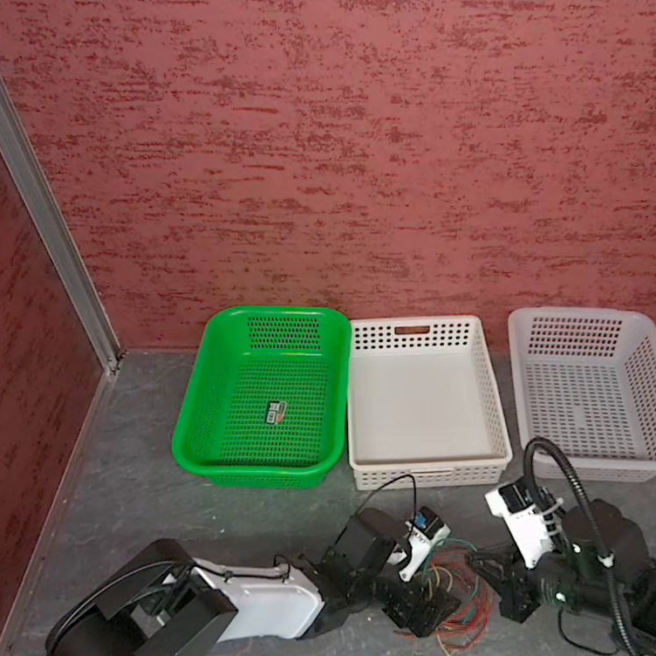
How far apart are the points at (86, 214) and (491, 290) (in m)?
0.71
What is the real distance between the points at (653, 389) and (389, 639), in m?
0.63
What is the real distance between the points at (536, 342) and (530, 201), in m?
0.29
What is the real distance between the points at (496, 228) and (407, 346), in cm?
29.1
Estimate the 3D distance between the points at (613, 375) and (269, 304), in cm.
67.2
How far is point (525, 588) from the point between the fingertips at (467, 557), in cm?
10.3
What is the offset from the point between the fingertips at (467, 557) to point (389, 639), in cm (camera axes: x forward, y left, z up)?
11.9, 9.4, -14.2
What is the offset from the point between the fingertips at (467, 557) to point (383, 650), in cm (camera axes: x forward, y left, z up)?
10.7, 10.2, -15.3
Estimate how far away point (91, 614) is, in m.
0.49
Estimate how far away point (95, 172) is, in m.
0.99
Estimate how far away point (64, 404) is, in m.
1.12
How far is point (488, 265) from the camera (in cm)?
112.0
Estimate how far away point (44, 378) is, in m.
1.05
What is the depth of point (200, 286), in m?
1.16
